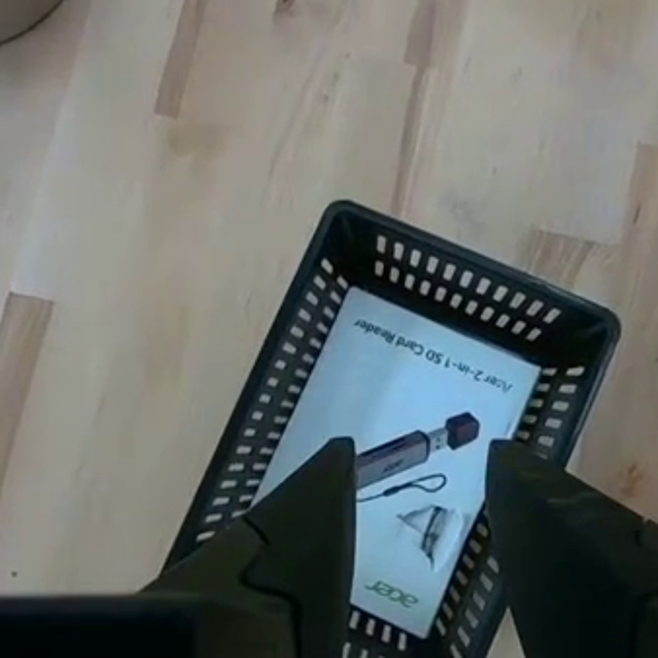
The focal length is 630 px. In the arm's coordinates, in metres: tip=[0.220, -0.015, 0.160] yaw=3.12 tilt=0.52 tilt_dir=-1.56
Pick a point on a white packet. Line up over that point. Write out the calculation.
White packet: pixel (415, 474)
Spot straight below the gripper: (400, 464)
Offset right in the picture ≈ 0.006 m
Offset up in the picture ≈ -0.004 m
Picture right, in the arm's axes = (cos(yaw), sin(yaw)) = (cos(3.12), sin(3.12)) = (-1.000, 0.022)
Picture up, in the arm's axes = (-sin(yaw), cos(yaw)) = (-0.022, -1.000)
Move = offset right * picture right + offset up * picture up = 0.006 * (-1.000, 0.022) + (-0.004) * (-0.022, -1.000) = (-0.006, 0.004) m
Goal = tip + move = (0.220, -0.015) + (-0.006, 0.004) = (0.214, -0.011) m
Length of the move = sqrt((-0.006)^2 + 0.004^2) = 0.007 m
Lined up to begin with (within 0.02 m)? 0.007 < 0.02, so yes
